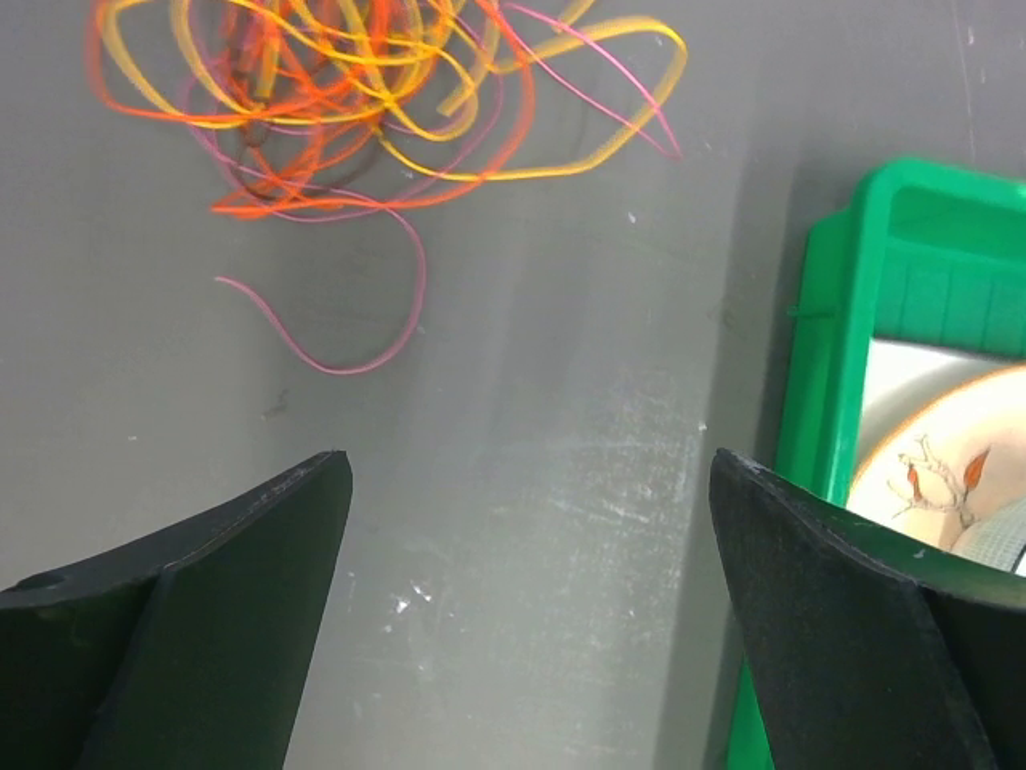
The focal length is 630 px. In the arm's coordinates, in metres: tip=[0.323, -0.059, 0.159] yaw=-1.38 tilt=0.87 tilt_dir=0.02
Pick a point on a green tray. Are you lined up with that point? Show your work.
Green tray: at (920, 263)
Going straight down, the gripper lands at: (469, 423)
Gap right in the picture ≈ 0.231 m
Gap up in the picture ≈ 0.079 m
Picture right, in the arm's axes = (cos(yaw), sin(yaw)) = (cos(-1.38), sin(-1.38)) = (0.190, -0.982)
Picture up, in the arm's axes = (-sin(yaw), cos(yaw)) = (0.982, 0.190)
Move = gap right × picture right + gap up × picture up = 0.231 × (0.190, -0.982) + 0.079 × (0.982, 0.190) = (0.121, -0.212) m
New position = tip + move = (0.323, -0.059) + (0.121, -0.212) = (0.444, -0.271) m
Distance to move = √(0.121² + (-0.212)²) = 0.244 m
Lined up (within 0.02 m)? 0.244 ≥ 0.02, so no
